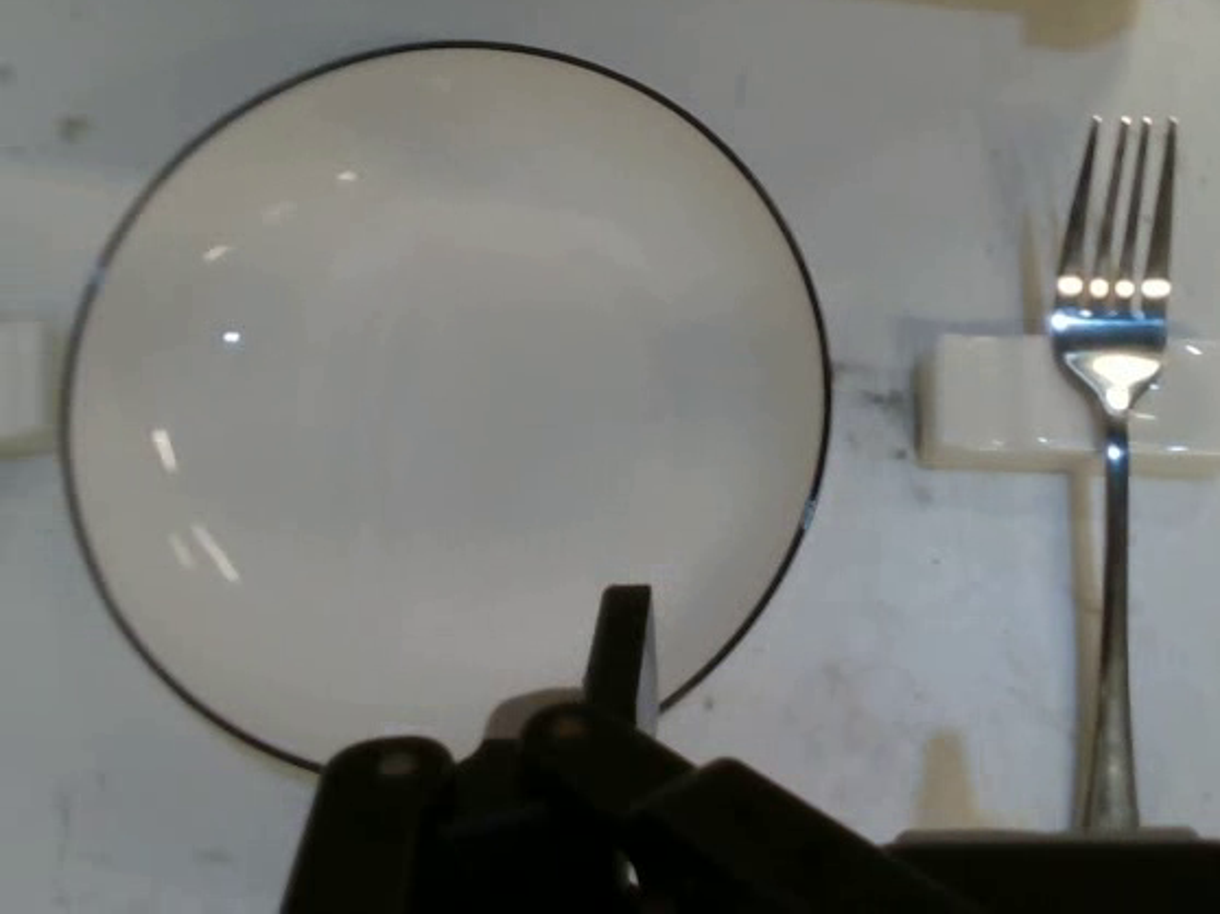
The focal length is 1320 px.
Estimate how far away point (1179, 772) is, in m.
0.32
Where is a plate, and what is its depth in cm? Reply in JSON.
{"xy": [449, 350], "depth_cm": 34.7}
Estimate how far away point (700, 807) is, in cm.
10.7
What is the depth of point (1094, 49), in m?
0.37
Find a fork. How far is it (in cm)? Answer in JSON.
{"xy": [1109, 311], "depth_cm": 33.1}
